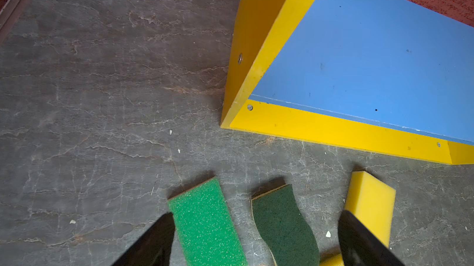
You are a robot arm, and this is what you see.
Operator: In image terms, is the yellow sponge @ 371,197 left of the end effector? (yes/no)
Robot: No.
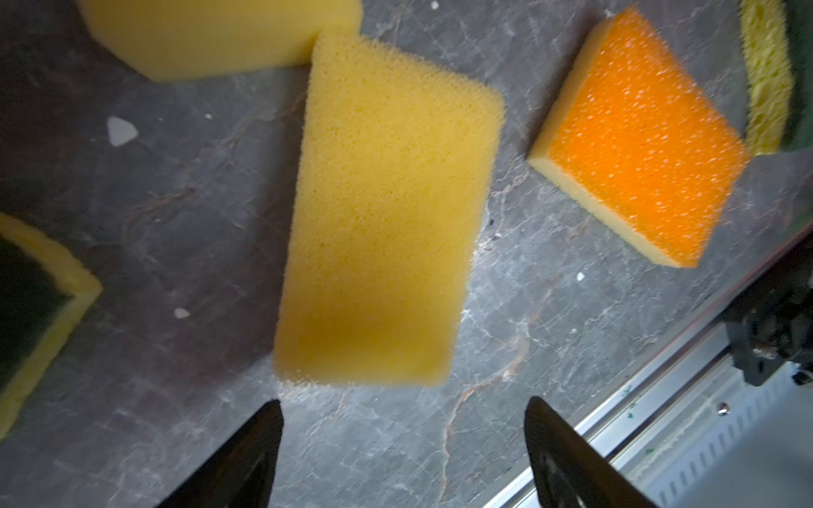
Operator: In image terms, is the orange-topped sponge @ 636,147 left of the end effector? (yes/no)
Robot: No.
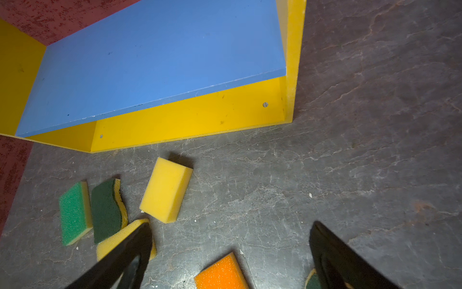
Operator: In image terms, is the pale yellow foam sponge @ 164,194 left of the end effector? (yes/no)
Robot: Yes.
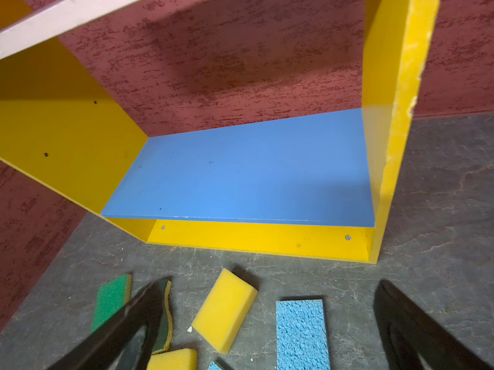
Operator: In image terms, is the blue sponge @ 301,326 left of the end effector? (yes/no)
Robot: No.
